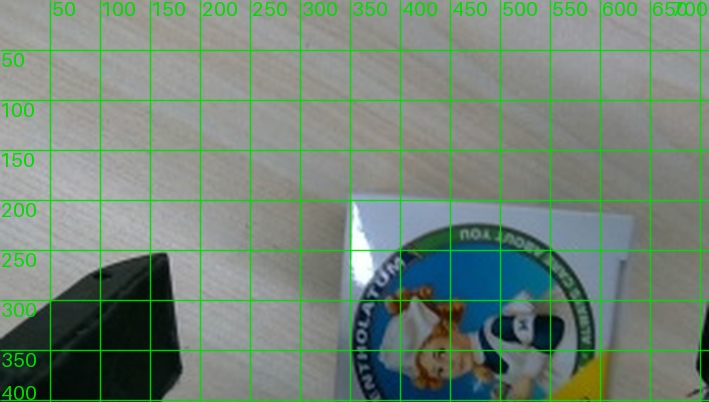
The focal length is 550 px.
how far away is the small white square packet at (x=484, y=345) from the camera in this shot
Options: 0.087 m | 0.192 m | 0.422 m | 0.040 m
0.087 m
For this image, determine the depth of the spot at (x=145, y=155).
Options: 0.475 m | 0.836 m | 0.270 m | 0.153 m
0.153 m
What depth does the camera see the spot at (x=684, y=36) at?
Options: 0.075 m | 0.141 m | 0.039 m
0.141 m
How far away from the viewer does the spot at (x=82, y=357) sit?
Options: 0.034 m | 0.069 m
0.069 m
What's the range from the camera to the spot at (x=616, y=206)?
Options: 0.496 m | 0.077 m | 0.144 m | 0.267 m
0.144 m
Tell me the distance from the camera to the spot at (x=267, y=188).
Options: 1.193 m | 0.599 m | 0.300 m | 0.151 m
0.151 m
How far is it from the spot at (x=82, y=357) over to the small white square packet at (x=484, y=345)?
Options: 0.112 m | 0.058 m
0.058 m
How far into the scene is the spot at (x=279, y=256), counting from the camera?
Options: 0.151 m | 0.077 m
0.151 m
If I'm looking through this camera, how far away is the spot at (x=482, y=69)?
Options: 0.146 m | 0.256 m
0.146 m
